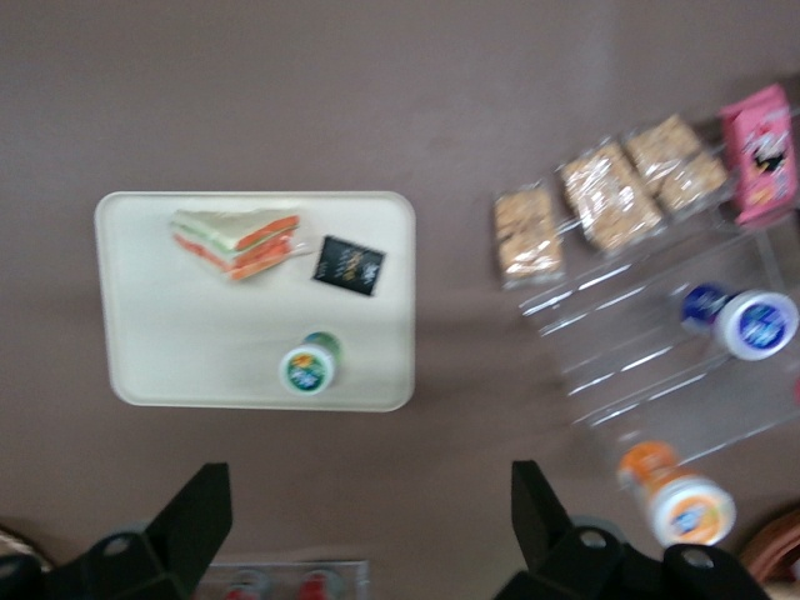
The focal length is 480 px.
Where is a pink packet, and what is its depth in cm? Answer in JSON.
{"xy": [756, 124], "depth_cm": 47.2}
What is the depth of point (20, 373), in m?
0.617
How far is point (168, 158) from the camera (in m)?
0.565
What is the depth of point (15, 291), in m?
0.599
